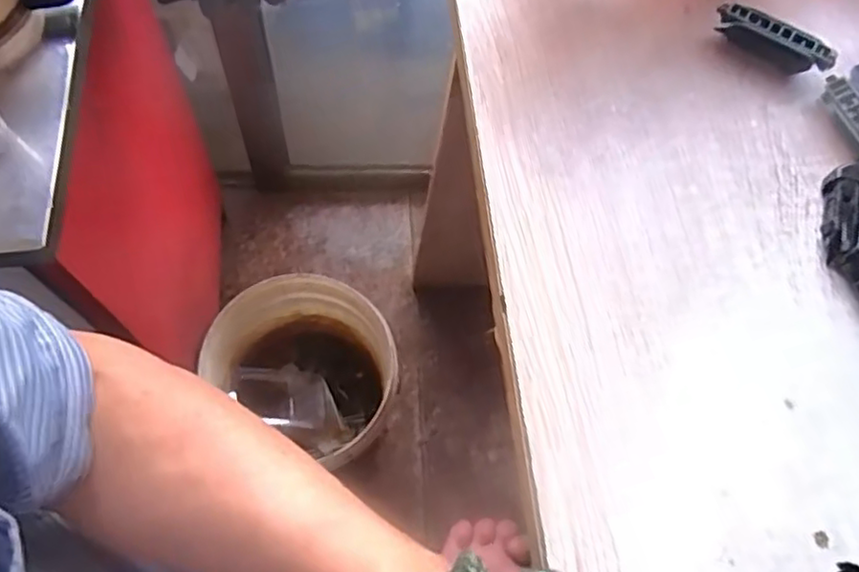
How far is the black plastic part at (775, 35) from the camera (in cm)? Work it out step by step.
Opposite edges: (716, 10), (834, 68)
Real size: about 9.0 cm
Apparent size = sqrt((834 - 716)^2 + (68 - 10)^2) = 131 px
Focal length: about 650 px
Distance from the camera = focal length * real size / apparent size = 650 * 9.0 / 131 = 44.7 cm
